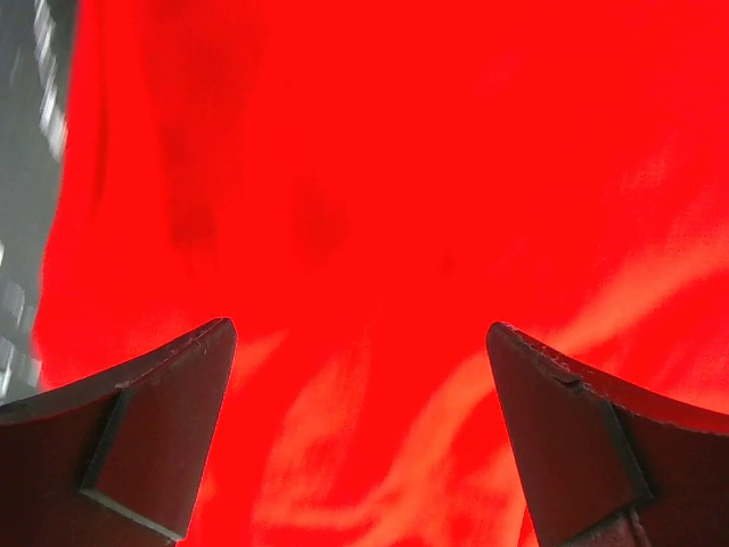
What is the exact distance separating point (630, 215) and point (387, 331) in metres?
0.112

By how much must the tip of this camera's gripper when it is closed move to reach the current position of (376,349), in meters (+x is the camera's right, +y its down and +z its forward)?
(0.006, 0.012, 0.046)

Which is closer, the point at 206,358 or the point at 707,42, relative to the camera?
the point at 206,358

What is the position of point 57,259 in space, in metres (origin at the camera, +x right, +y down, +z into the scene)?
(-0.108, -0.006, 0.154)

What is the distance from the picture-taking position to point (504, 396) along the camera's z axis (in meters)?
0.137

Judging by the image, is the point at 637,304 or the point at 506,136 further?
the point at 637,304

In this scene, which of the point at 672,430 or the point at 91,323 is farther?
the point at 91,323

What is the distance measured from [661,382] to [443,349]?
13.4 centimetres

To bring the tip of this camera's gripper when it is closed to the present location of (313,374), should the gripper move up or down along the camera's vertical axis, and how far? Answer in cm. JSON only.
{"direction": "down", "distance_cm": 2.4}

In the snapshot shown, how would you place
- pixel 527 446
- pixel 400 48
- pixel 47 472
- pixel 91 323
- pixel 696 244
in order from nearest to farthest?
pixel 47 472
pixel 527 446
pixel 400 48
pixel 91 323
pixel 696 244

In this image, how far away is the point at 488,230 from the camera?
0.172 meters

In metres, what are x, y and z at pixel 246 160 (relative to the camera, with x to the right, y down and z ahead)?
(-0.040, -0.039, 0.147)

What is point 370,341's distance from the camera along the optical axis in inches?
7.58

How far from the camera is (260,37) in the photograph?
131mm

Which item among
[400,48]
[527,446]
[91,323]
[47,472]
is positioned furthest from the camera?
[91,323]

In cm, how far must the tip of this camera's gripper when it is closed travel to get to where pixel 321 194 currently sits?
5.1

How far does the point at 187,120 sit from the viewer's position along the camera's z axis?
0.457 feet

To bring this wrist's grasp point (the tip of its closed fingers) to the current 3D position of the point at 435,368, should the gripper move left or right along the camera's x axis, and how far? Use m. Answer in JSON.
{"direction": "right", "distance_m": 0.034}

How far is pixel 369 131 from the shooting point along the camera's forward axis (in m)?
0.147

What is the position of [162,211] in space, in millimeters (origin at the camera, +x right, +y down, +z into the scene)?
(-70, -23, 151)

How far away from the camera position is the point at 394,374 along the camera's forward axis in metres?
0.205

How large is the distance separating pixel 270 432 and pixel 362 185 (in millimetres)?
129

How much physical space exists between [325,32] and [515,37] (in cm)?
6.1

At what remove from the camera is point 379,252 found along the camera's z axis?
17.0cm

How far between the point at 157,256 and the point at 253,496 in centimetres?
14.6

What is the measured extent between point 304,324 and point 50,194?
0.325ft

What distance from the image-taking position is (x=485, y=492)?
0.858 ft
